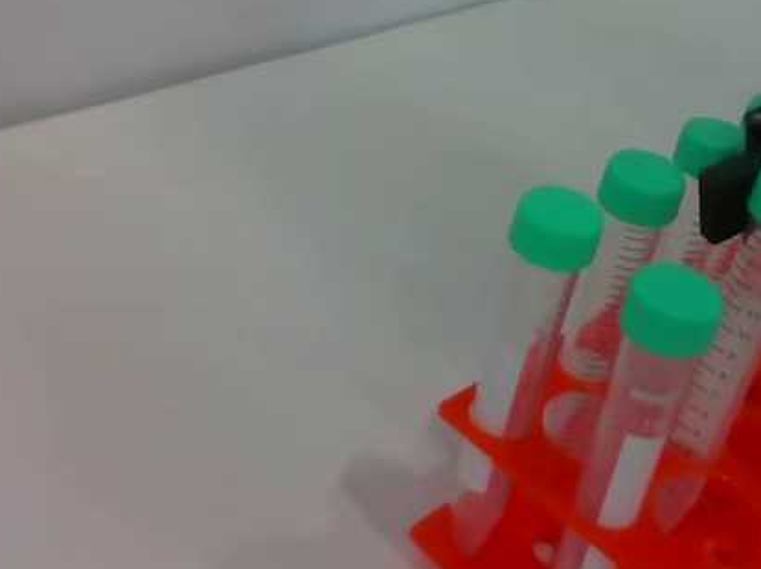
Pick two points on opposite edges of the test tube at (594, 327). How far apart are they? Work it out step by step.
Real size ≈ 7.8 cm
Edges: (556, 443), (653, 152)
Apparent size = √((653 − 556)² + (443 − 152)²) = 307 px
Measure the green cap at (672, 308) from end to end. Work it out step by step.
Real size ≈ 2.1 cm
Edges: (657, 355), (687, 266)
Apparent size = √((687 − 657)² + (355 − 266)²) = 94 px
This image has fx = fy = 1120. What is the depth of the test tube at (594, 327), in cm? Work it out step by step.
Depth = focal length × real size ÷ apparent size = 1120 × 7.8 ÷ 307 = 28.5 cm
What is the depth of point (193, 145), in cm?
45.5
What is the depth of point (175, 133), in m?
0.460
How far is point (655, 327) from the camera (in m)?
0.229
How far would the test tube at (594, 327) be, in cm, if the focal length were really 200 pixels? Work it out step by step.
Depth = focal length × real size ÷ apparent size = 200 × 7.8 ÷ 307 = 5.1 cm
